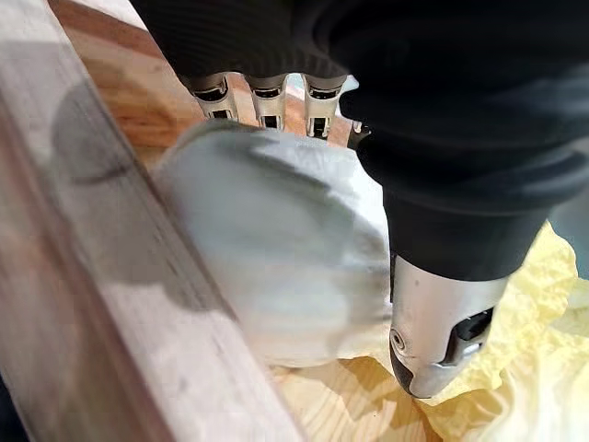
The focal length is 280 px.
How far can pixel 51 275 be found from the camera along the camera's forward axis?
0.071 metres

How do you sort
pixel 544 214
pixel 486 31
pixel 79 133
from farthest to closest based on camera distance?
pixel 79 133, pixel 544 214, pixel 486 31

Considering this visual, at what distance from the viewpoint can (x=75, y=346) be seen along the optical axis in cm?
6.7

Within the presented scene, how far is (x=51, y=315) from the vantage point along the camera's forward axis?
0.224 ft

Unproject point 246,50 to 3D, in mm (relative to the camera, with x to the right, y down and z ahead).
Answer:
(-16, -50, 77)

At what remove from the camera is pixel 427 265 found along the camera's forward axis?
0.228 ft

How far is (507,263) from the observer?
67 millimetres

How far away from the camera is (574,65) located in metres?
0.038

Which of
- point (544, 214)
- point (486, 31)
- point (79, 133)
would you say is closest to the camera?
point (486, 31)

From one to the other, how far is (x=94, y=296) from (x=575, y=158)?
108mm

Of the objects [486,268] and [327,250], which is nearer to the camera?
[486,268]

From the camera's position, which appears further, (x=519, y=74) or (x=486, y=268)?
(x=486, y=268)

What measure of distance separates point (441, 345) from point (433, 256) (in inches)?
1.11

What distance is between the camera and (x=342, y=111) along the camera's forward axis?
6.0 centimetres

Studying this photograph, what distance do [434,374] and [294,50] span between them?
102 mm

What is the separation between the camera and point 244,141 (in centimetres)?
9.3

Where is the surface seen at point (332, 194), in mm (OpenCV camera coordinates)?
(10, -12, 91)

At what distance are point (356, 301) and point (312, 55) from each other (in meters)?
0.074

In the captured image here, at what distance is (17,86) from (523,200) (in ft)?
0.443

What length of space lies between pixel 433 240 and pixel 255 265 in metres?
0.050

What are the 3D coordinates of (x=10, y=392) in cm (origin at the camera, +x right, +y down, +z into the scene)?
(-7.1, 3.9, 6.6)

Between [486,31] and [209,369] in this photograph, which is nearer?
[486,31]

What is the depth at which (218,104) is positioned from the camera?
0.406ft
